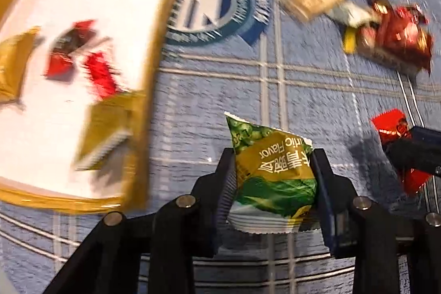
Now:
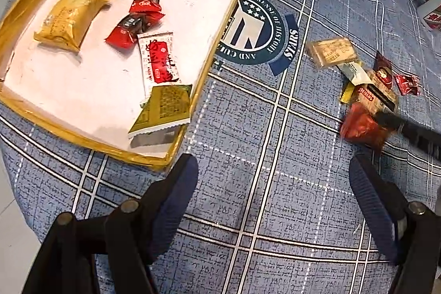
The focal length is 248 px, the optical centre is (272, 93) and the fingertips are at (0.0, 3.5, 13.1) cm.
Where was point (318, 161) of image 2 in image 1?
[343, 134]
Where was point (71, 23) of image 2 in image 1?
[0, 69]
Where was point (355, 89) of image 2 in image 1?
[358, 32]
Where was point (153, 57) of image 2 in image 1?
[93, 73]
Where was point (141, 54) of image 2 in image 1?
[81, 75]
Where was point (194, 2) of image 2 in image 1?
[130, 0]
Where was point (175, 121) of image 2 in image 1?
[111, 139]
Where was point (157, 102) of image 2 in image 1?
[92, 122]
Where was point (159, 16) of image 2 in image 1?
[90, 25]
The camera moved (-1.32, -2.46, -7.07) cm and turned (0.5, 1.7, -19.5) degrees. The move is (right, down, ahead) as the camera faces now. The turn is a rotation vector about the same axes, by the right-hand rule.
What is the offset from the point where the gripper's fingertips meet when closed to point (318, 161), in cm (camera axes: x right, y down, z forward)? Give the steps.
In image 1: (343, 134)
Lens distortion: small
Corrected for the turn = (343, 134) rotated by (-0.5, -1.7, 19.5) degrees = (317, 156)
Disparity in y = 156 - 161 = -5 px, too small to triangulate
Depth ≈ 27.1 cm
Right of the camera ≈ 5.2 cm
Down from the camera ≈ 7.7 cm
Offset = (right, down, depth) - fingertips = (5.2, 7.7, 27.1) - (0.0, 3.5, 13.1) = (5.2, 4.2, 14.0) cm
Is that point where the fingertips would close? no
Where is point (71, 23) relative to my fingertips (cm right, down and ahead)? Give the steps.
In image 1: (0, 69)
Lens distortion: too large to triangulate
Depth ≈ 16.8 cm
Right of the camera ≈ -18.9 cm
Down from the camera ≈ -6.5 cm
Offset = (right, down, depth) - fingertips = (-18.9, -6.5, 16.8) - (0.0, 3.5, 13.1) = (-18.9, -10.0, 3.7) cm
Is that point where the fingertips would close? no
